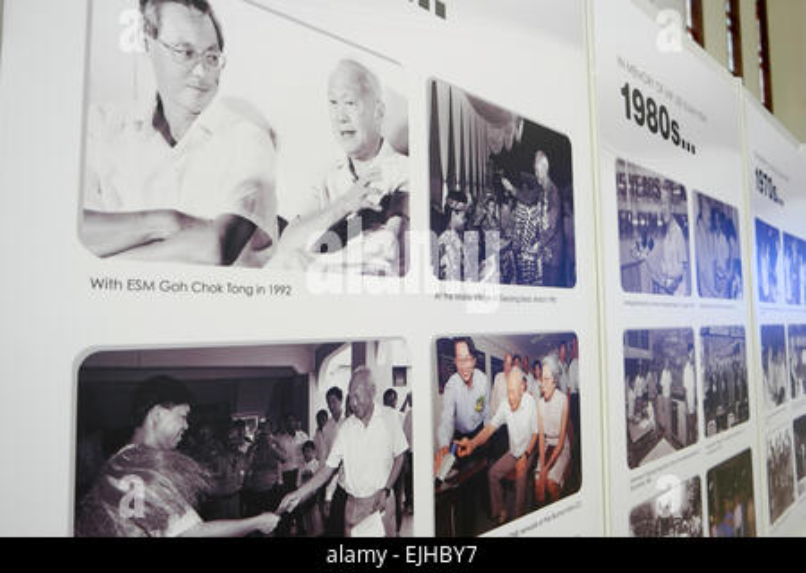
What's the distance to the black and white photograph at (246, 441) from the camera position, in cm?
103.9 centimetres
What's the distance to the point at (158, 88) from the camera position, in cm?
98.8 centimetres
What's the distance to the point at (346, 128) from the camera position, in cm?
117.1 centimetres
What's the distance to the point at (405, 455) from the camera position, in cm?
122.1 centimetres
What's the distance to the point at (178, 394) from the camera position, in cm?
99.3 centimetres
